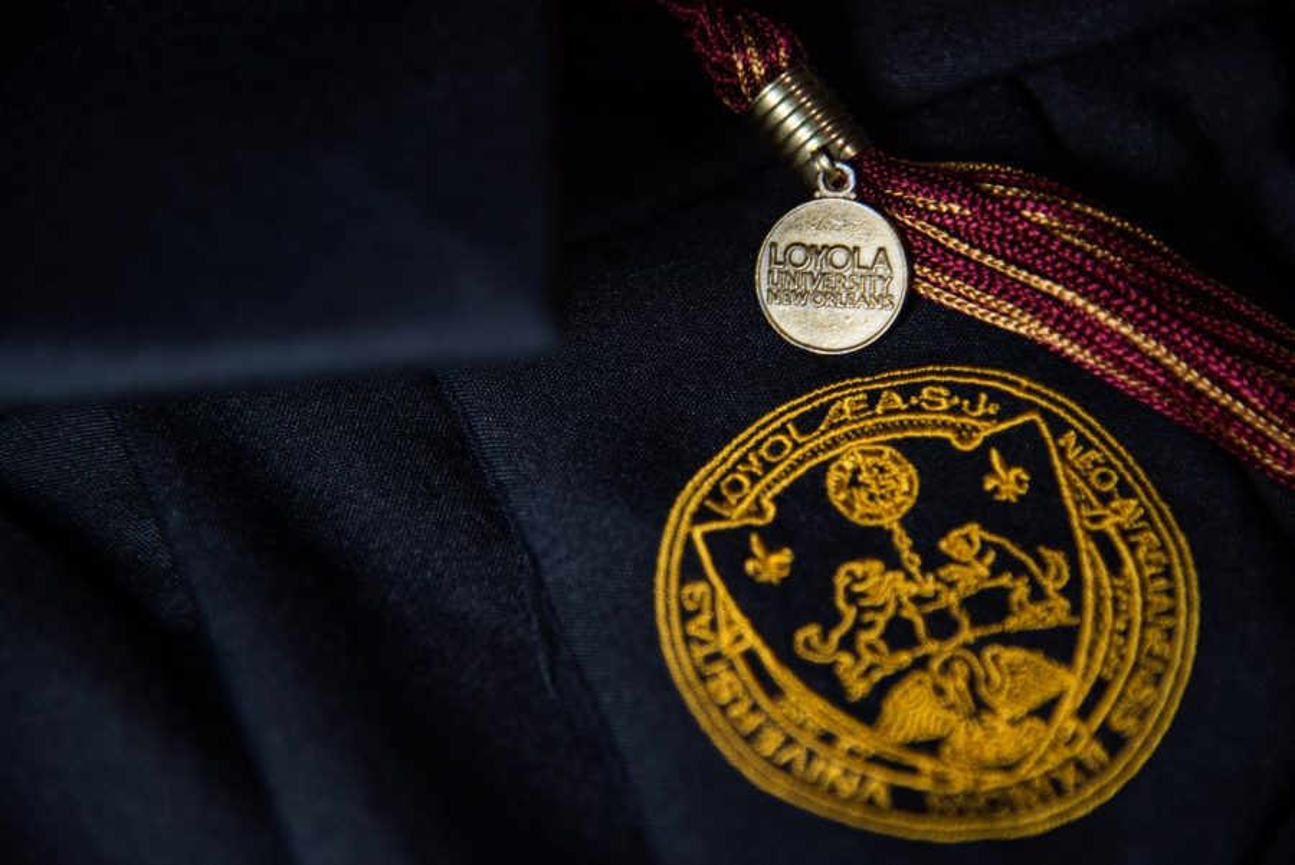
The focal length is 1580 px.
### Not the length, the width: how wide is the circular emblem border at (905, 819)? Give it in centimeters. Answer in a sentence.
Measured across, the circular emblem border at (905, 819) comes to 7.4cm.

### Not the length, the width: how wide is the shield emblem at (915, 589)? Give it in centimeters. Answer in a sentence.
Measured across, the shield emblem at (915, 589) comes to 5.6cm.

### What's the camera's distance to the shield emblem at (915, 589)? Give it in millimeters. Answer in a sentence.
Measured from the camera, the shield emblem at (915, 589) is 220mm away.

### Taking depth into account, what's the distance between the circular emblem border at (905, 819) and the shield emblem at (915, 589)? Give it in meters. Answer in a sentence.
Going straight from the circular emblem border at (905, 819) to the shield emblem at (915, 589) covers 0.031m.

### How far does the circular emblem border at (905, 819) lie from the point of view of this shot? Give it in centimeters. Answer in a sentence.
The circular emblem border at (905, 819) is at a depth of 21.2cm.

